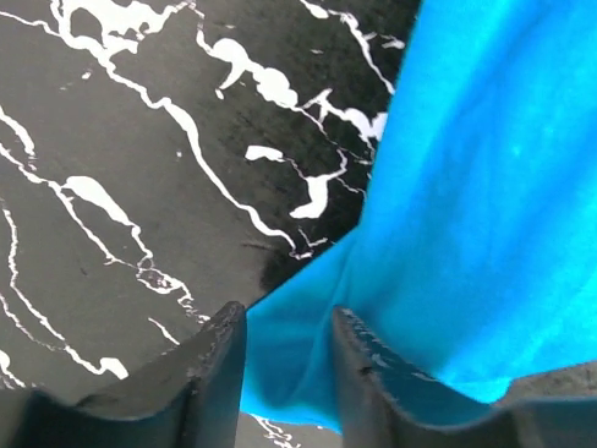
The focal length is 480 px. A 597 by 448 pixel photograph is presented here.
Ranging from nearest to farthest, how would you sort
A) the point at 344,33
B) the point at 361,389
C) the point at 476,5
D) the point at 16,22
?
1. the point at 361,389
2. the point at 476,5
3. the point at 344,33
4. the point at 16,22

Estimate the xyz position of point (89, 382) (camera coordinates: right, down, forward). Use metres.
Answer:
(-0.087, 0.066, 0.194)

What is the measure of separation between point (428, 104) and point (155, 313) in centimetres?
11.9

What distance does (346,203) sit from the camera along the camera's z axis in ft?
0.476

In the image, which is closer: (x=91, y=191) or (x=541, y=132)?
(x=541, y=132)

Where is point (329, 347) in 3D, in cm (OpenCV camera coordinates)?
(0.9, 3.6, 13.8)

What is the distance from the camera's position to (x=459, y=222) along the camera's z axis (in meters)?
0.126

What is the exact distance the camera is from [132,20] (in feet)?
0.478

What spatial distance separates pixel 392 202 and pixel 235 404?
0.066 meters

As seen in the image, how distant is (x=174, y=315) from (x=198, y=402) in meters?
0.105

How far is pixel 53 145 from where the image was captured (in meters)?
0.165

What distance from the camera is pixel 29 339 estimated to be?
0.196 meters

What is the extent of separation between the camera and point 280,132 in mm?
144

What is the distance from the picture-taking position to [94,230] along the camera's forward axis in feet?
0.562

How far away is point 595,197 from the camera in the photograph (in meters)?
0.114

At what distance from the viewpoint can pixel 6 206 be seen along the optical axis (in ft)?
0.584

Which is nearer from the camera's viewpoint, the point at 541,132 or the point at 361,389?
the point at 361,389

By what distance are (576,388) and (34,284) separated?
0.197 metres

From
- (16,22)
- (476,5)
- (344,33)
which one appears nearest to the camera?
(476,5)

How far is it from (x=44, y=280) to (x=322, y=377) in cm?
11.8

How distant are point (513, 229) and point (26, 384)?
0.206 m

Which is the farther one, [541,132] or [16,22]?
[16,22]

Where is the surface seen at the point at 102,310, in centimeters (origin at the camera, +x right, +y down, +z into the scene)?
(-7.6, 3.3, 18.1)
